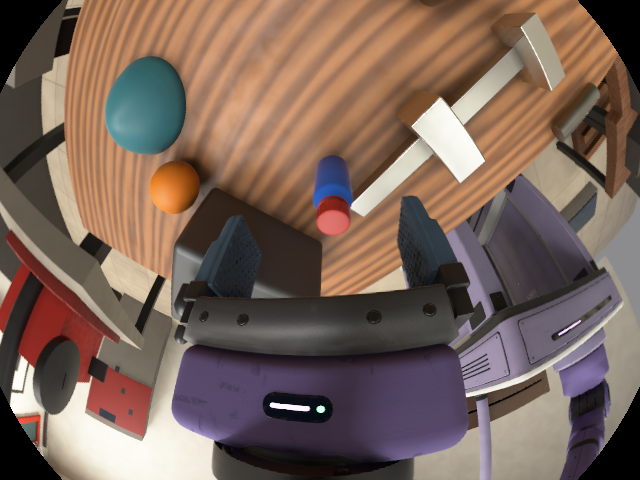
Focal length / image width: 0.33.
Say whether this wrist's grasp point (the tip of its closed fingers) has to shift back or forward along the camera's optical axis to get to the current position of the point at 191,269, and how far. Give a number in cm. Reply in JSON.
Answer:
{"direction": "forward", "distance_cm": 4.3}

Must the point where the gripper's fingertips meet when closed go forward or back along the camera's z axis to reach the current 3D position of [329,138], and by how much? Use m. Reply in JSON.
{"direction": "forward", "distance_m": 0.053}

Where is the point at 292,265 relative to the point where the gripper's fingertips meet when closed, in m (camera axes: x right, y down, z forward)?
(-0.031, 0.034, 0.093)

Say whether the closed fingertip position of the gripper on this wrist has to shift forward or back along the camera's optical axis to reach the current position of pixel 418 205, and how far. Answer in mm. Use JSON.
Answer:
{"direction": "back", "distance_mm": 29}

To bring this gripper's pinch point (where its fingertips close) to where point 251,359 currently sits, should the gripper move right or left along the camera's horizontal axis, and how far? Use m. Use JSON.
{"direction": "left", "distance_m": 0.023}

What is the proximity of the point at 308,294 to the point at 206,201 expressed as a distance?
0.15 meters

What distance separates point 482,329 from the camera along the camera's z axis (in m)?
0.34

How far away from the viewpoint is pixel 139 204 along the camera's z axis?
24.1cm

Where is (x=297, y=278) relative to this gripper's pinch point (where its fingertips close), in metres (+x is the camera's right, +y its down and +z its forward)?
(-0.025, 0.047, 0.087)

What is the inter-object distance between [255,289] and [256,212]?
92 millimetres

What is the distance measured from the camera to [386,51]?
120 mm

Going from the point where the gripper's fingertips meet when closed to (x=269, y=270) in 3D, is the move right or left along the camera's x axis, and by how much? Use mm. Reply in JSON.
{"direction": "left", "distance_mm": 51}

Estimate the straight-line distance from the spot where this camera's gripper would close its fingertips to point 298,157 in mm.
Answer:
104

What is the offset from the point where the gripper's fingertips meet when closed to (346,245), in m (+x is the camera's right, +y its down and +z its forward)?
(0.034, 0.015, 0.156)

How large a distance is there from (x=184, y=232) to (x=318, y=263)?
0.498 ft

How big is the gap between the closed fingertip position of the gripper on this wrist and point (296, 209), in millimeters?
123

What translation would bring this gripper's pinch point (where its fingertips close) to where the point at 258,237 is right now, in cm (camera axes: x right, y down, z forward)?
(-6.7, 0.5, 8.6)

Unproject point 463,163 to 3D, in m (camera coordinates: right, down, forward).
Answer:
(0.123, -0.065, 0.145)

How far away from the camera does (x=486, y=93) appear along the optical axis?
115mm

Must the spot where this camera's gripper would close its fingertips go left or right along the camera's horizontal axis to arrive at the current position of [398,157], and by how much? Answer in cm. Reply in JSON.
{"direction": "right", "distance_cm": 7.0}
